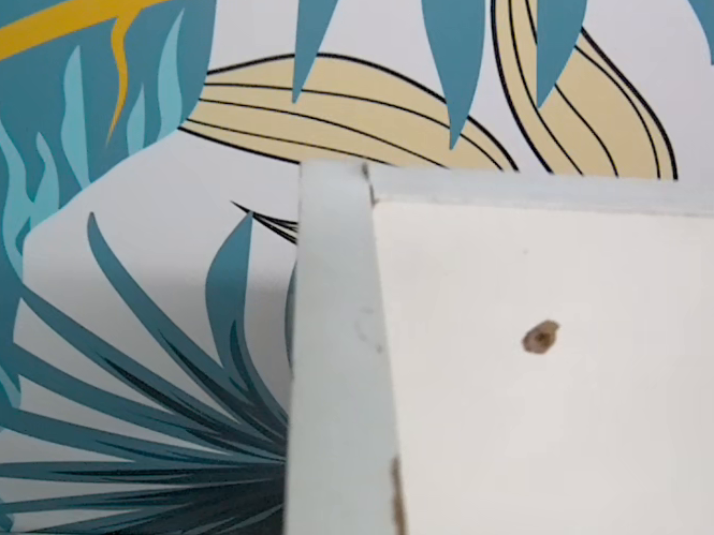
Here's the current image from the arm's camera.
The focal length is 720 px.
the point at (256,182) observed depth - 15.4 in
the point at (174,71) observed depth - 14.3 in
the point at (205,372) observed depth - 17.5 in
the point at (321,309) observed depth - 3.4 in
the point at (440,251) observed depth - 4.6 in
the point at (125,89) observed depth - 14.4 in
